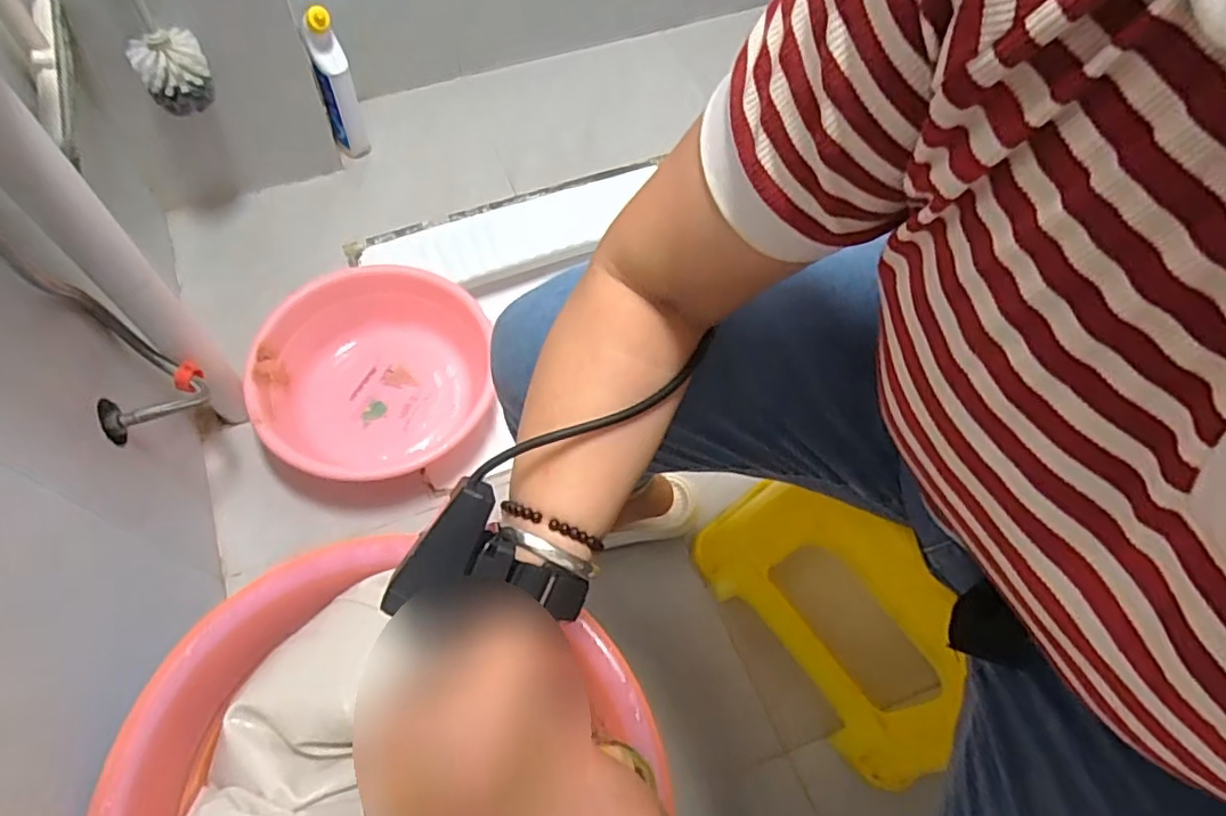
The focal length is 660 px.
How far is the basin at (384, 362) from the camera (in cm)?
85.1
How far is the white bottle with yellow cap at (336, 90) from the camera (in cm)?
98.4
